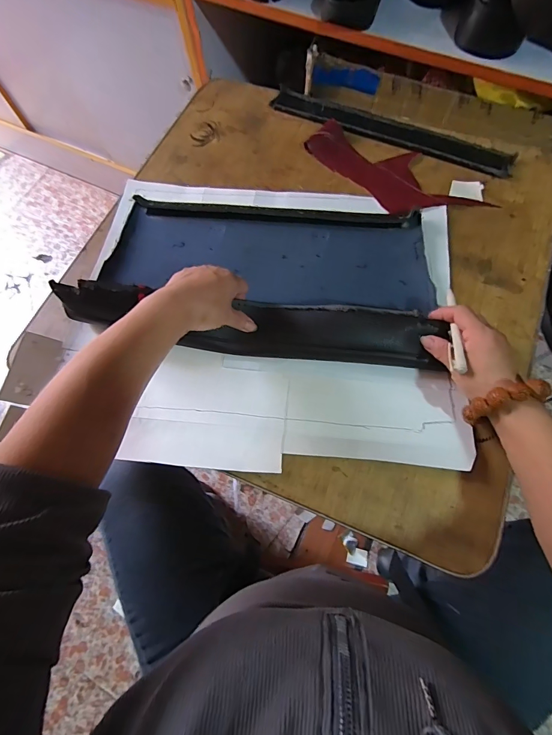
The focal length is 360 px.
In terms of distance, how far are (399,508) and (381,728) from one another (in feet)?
0.68

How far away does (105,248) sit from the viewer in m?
0.49

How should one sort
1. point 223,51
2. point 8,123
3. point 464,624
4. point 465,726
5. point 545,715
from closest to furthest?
point 465,726
point 545,715
point 464,624
point 223,51
point 8,123

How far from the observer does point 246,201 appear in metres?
0.52

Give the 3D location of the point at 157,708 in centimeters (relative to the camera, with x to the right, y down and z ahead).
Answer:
(-6.2, 17.7, 18.6)

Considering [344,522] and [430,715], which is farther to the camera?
[344,522]

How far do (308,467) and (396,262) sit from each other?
28.4cm

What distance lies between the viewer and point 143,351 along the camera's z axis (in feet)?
0.95

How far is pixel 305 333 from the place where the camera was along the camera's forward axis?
17.05 inches

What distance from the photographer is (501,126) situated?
0.54 meters

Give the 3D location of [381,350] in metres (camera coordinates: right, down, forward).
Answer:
(0.124, -0.020, 0.419)

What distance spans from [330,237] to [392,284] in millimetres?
109

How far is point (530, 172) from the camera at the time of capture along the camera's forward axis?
51.9 centimetres

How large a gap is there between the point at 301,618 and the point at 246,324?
0.931 ft

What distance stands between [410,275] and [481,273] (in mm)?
100

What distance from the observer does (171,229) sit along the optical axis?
0.50 meters

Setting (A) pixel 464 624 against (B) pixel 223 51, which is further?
(B) pixel 223 51

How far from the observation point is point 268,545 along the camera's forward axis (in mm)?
851

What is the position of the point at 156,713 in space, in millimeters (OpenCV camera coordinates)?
(-61, 177, 183)

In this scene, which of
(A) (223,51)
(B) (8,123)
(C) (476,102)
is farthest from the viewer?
(B) (8,123)

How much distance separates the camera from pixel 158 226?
501 mm

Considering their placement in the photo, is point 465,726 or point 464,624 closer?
point 465,726
